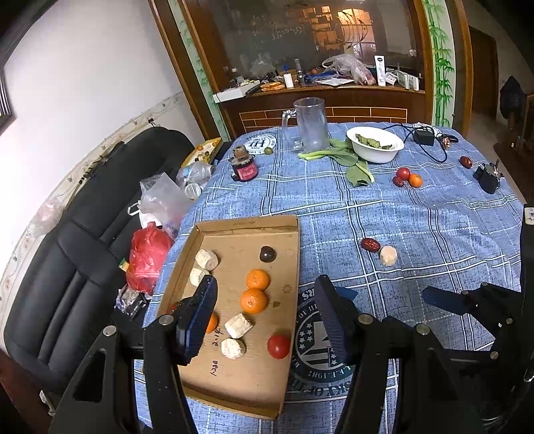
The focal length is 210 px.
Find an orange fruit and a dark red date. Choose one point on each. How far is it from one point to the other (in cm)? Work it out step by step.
Orange fruit: pixel (253, 299), depth ~ 26.1 cm
Dark red date: pixel (369, 244), depth ~ 28.8 cm
Difference across the image ~ 19.1 cm
Depth difference = 28.8 - 26.1 = 2.7 cm
Straight-line distance = sqrt(difference across the image**2 + depth difference**2) = sqrt(19.1**2 + 2.7**2) = 19.3 cm
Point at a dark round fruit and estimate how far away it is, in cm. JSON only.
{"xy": [267, 255], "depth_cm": 32.1}
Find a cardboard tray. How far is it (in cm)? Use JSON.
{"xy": [249, 385], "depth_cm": 20.3}
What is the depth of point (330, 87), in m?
0.776
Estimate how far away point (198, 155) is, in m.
1.166
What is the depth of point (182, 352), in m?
0.064
